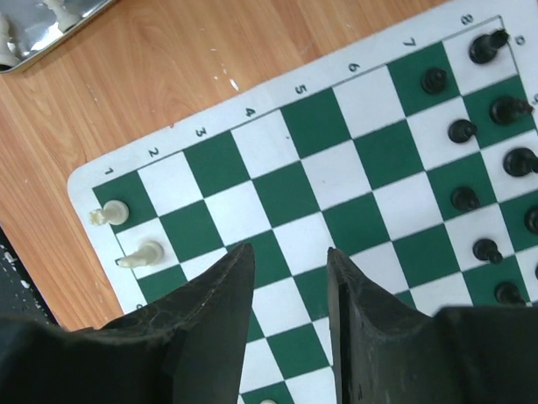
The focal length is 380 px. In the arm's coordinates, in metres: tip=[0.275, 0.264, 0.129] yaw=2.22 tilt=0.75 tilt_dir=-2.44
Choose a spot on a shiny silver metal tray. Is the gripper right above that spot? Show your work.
Shiny silver metal tray: at (35, 34)
Spot straight below the gripper: (305, 213)
Gap right in the image ≈ -0.183 m
Gap up in the image ≈ 0.124 m
Image right, in the arm's axes = (cos(yaw), sin(yaw)) = (cos(2.22), sin(2.22)) = (-0.605, 0.797)
Image up, in the arm's axes = (-sin(yaw), cos(yaw)) = (-0.797, -0.605)
Move = gap right × image right + gap up × image up = -0.183 × (-0.605, 0.797) + 0.124 × (-0.797, -0.605) = (0.012, -0.221) m
New position = tip + move = (0.275, 0.264) + (0.012, -0.221) = (0.287, 0.043) m
Length of the move = √(0.012² + (-0.221)²) = 0.221 m
Lined up (within 0.02 m)? 0.221 ≥ 0.02, so no
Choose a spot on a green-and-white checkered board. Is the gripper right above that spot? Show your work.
Green-and-white checkered board: at (319, 166)
Spot straight below the gripper: (305, 213)
Gap right in the image ≈ 0.009 m
Gap up in the image ≈ 0.032 m
Image right, in the arm's axes = (cos(yaw), sin(yaw)) = (cos(2.22), sin(2.22)) = (-0.605, 0.797)
Image up, in the arm's axes = (-sin(yaw), cos(yaw)) = (-0.797, -0.605)
Move = gap right × image right + gap up × image up = 0.009 × (-0.605, 0.797) + 0.032 × (-0.797, -0.605) = (-0.031, -0.012) m
New position = tip + move = (0.275, 0.264) + (-0.031, -0.012) = (0.244, 0.252) m
Length of the move = √((-0.031)² + (-0.012)²) = 0.033 m
Lined up (within 0.02 m)? 0.033 ≥ 0.02, so no
